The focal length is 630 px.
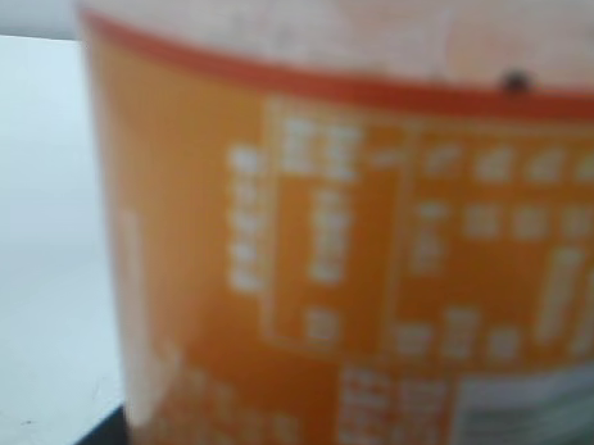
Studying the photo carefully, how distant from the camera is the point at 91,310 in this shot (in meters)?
0.26

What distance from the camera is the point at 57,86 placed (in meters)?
0.47

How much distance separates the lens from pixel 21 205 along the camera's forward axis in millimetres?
322

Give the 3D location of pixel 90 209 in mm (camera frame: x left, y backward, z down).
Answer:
(102, -322, -6)

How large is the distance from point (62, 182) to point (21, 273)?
81 mm

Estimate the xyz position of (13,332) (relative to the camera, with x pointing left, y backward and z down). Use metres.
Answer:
(0.105, -0.244, 0.041)

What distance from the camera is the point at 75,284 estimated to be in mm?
270

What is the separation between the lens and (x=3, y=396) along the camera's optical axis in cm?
21.7

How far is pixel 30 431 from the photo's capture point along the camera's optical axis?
20.6 centimetres

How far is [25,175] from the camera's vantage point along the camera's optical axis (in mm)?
349

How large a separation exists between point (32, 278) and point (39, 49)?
0.33 meters

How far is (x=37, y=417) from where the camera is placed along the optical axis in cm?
21.1

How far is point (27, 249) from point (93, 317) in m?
0.06

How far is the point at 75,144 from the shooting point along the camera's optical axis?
38.5cm

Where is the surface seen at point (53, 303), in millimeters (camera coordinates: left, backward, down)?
(96, -259, 32)
